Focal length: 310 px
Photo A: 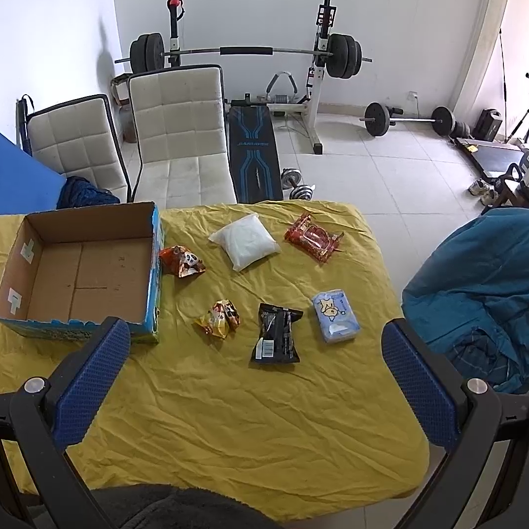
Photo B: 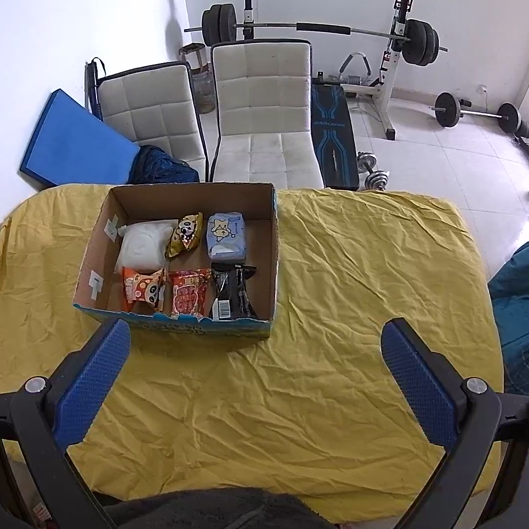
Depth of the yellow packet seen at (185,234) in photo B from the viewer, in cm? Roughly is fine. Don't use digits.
Fifty-eight centimetres.
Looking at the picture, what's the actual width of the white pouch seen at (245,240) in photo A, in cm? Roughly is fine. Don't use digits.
Ten centimetres.
